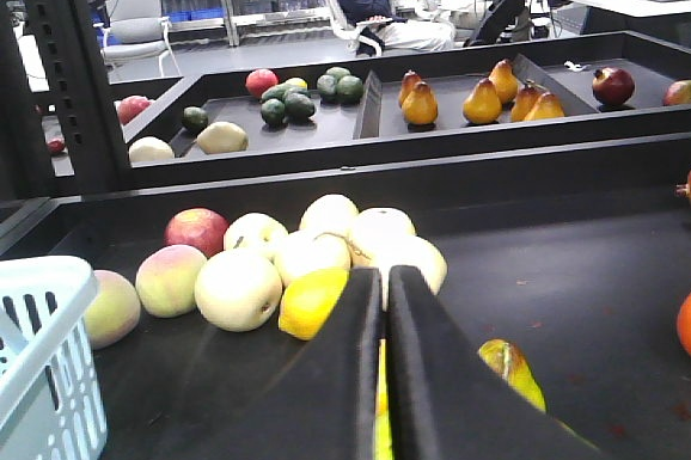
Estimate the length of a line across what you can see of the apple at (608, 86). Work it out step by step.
Actual span ≈ 7.9 cm
Edge pixels: (592, 86), (634, 86)
Span in pixels = 634 - 592 = 42 px
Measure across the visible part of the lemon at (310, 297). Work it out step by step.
Actual span ≈ 7.1 cm
Edge pixels: (290, 334), (326, 268)
Span in pixels = √((326 - 290)² + (334 - 268)²) = 75 px
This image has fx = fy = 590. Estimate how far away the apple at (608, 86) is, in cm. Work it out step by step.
Distance from the camera = focal length × actual span / span in pixels = 590 × 7.9 / 42 = 111.0 cm
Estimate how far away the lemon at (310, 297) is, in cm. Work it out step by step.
Distance from the camera = focal length × actual span / span in pixels = 590 × 7.1 / 75 = 55.9 cm
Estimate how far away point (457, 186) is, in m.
0.834
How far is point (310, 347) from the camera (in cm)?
8.6
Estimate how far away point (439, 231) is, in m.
0.782
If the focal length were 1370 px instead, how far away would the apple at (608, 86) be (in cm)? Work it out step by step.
Distance from the camera = focal length × actual span / span in pixels = 1370 × 7.9 / 42 = 257.7 cm
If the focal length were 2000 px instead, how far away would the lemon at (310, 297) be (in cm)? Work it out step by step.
Distance from the camera = focal length × actual span / span in pixels = 2000 × 7.1 / 75 = 189.3 cm
